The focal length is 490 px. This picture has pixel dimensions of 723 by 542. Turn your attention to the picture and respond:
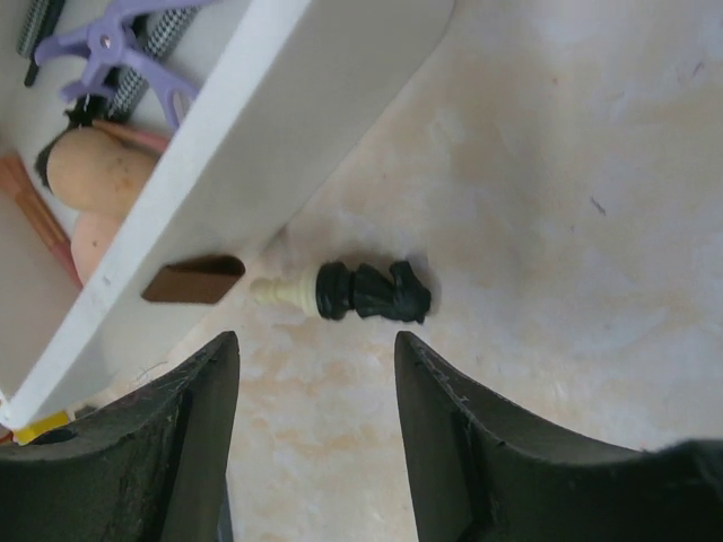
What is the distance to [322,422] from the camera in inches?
9.02

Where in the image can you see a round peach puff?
(97, 172)

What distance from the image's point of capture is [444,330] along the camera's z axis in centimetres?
19.1

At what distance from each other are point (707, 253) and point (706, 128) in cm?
3.6

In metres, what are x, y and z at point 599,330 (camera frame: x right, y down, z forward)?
(0.078, 0.020, 0.166)

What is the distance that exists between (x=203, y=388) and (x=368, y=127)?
0.402 ft

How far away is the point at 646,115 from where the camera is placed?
0.15 m

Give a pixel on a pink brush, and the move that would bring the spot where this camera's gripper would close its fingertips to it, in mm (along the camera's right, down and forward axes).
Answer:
(32, 202), offset (-179, -61, 124)

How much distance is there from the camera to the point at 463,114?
0.17m

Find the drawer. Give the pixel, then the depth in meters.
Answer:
[224,147], 0.129 meters

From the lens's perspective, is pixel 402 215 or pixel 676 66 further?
pixel 402 215

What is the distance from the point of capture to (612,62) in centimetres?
14.8

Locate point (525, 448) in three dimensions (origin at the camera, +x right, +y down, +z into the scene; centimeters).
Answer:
(2.2, 2.4, 6.8)

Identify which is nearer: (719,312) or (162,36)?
(719,312)

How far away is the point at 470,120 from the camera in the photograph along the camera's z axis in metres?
0.17

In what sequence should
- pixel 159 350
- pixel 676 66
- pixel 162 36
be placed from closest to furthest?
1. pixel 676 66
2. pixel 162 36
3. pixel 159 350

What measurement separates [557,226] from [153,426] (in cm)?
13.8

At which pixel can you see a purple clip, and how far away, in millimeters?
(116, 44), 196 millimeters

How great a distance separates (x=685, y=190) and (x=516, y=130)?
0.05m

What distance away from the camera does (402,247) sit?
7.54 inches

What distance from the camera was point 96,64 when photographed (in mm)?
202
